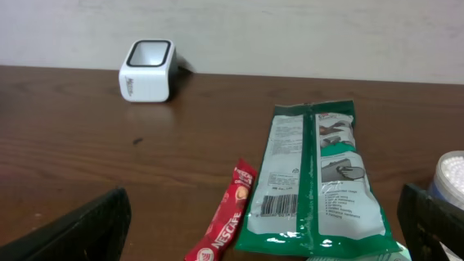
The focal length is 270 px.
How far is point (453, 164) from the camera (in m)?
0.25
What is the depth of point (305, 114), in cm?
45.0
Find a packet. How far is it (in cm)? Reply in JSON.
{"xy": [235, 199], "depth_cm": 29.4}
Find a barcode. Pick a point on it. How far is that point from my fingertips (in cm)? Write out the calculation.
Where the fingertips would meet: at (258, 210), depth ≈ 9.5 cm
Barcode: at (279, 204), depth ≈ 27.1 cm
Forward = object depth − fingertip depth = 27.1 − 9.5 = 17.6 cm
Right of the fingertips ≈ 2.1 cm
Down from the fingertips ≈ 5.9 cm
Straight-line distance = √(forward² + right² + down²) = √(17.6² + 2.1² + 5.9²) = 18.7 cm
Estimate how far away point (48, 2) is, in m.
0.57
